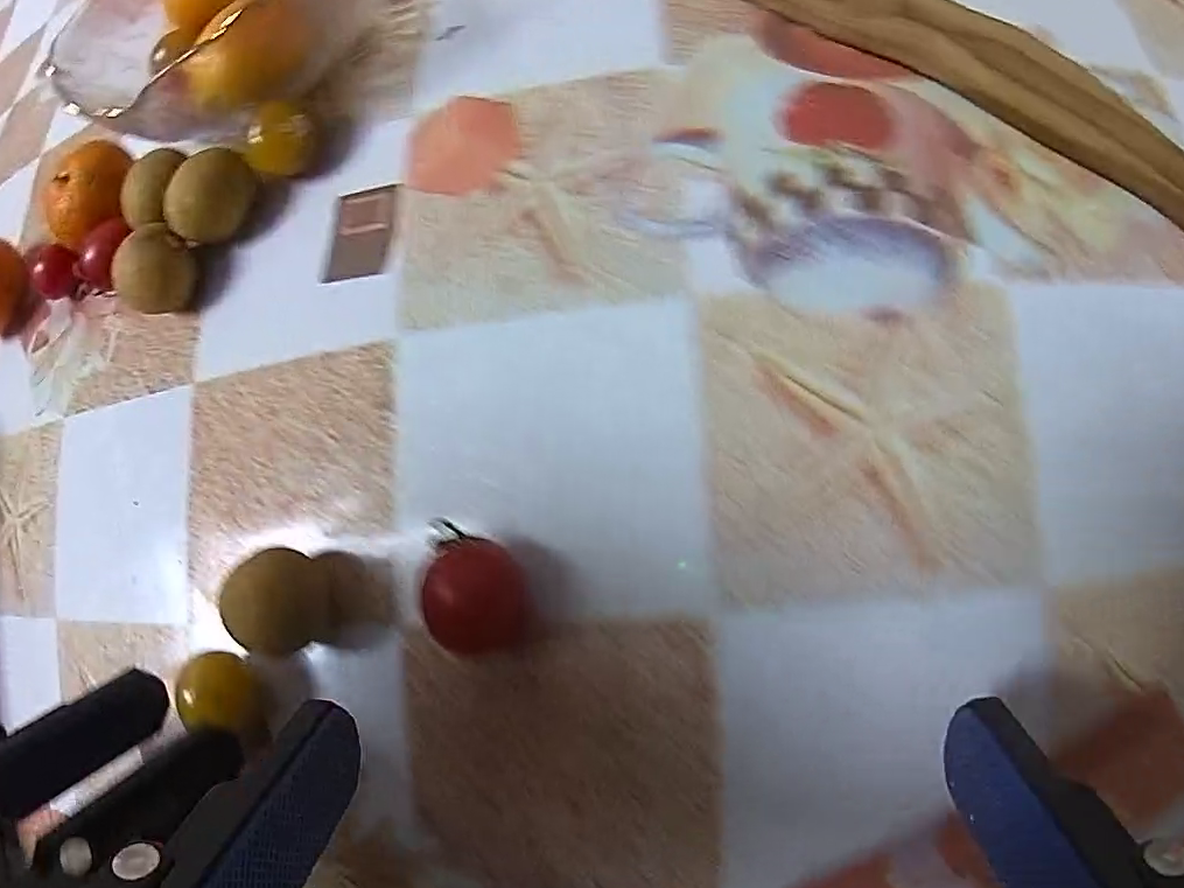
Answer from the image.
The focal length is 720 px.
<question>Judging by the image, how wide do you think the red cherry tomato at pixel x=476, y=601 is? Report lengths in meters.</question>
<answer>The width of the red cherry tomato at pixel x=476, y=601 is 0.023 meters.</answer>
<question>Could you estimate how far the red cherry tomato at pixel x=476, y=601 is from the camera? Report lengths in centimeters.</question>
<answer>The red cherry tomato at pixel x=476, y=601 is at a depth of 14.7 centimeters.</answer>
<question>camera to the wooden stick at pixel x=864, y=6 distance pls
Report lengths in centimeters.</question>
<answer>The estimated depth of the wooden stick at pixel x=864, y=6 from the camera is 16.2 centimeters.</answer>
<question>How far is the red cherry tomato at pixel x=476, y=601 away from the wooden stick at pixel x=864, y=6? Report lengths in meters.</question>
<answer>The distance of the red cherry tomato at pixel x=476, y=601 from the wooden stick at pixel x=864, y=6 is about 0.190 meters.</answer>
